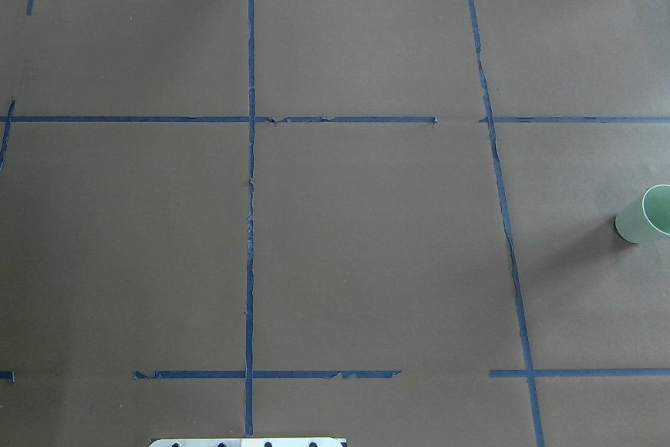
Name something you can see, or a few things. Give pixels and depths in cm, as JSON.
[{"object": "green plastic cup", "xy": [664, 209], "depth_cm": 80.3}]
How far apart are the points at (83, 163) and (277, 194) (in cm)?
31.9
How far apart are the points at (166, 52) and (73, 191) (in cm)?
29.1
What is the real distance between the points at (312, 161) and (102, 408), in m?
0.48
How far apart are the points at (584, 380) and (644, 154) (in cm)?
38.8
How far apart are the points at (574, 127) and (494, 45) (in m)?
0.20
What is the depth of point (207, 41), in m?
0.95
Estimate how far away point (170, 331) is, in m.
0.78
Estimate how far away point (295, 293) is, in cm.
79.6
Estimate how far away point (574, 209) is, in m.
0.85
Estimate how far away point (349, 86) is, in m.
0.92
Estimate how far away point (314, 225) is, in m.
0.83
